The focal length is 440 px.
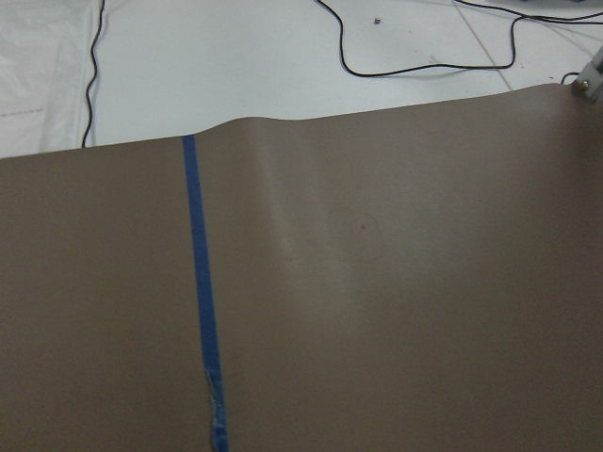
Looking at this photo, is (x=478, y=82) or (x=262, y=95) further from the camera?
(x=478, y=82)

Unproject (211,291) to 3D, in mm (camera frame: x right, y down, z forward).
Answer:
(-61, 42, 296)

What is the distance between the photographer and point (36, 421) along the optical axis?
25.0 centimetres

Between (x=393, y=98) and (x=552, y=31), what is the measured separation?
294 mm

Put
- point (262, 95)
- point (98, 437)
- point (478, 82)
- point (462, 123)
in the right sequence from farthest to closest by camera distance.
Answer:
point (478, 82), point (262, 95), point (462, 123), point (98, 437)

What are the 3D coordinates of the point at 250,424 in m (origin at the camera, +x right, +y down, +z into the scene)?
(-0.030, 0.114, 0.256)

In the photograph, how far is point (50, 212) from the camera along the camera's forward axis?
32.2 cm

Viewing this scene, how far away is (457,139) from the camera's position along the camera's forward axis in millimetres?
379

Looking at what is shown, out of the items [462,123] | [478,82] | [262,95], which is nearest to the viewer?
[462,123]

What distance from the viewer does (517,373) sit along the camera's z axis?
279mm

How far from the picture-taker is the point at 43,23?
0.593 meters

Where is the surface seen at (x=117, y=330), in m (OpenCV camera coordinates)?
(-0.118, 0.065, 0.280)

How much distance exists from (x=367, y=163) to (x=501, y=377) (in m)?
0.185

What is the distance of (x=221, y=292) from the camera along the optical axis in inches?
11.67

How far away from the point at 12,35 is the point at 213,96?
0.293 meters

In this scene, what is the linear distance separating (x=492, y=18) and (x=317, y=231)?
527mm

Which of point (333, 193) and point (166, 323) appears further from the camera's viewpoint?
point (333, 193)

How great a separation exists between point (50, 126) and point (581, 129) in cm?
55.0

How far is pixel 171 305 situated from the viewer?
290 mm

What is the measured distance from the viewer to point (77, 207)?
1.067 feet

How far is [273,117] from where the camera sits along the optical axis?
52.8 cm

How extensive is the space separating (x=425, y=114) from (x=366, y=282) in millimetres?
177

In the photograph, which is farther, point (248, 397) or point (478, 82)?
point (478, 82)
